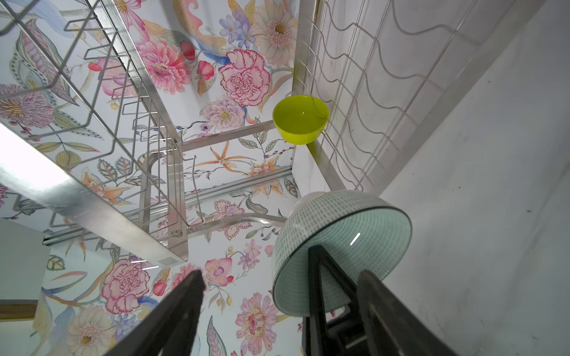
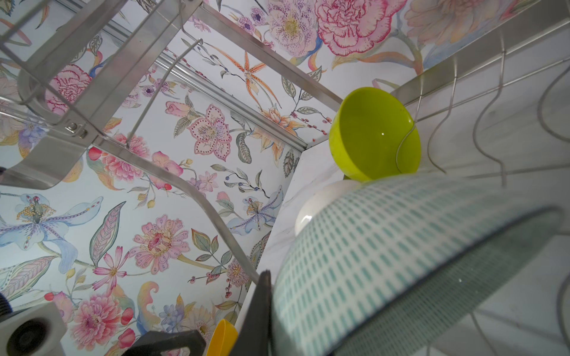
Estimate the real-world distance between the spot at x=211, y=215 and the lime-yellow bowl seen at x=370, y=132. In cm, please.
21.4 centimeters
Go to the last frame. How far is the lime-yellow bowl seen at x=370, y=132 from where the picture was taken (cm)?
25.7 centimeters
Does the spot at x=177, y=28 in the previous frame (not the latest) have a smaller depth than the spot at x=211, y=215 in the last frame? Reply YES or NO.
NO
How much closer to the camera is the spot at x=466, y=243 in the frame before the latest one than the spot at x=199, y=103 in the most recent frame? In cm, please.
43.4 centimeters
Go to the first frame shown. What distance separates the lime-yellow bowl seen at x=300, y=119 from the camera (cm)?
43.3 centimeters
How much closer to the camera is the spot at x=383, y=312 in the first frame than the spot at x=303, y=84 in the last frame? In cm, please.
22.1 centimeters
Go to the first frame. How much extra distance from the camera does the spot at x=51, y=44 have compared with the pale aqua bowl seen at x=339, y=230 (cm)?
17.0 centimeters
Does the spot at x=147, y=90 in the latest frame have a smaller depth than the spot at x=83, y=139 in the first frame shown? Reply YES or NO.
NO
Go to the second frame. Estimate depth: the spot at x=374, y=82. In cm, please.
40.0 centimeters
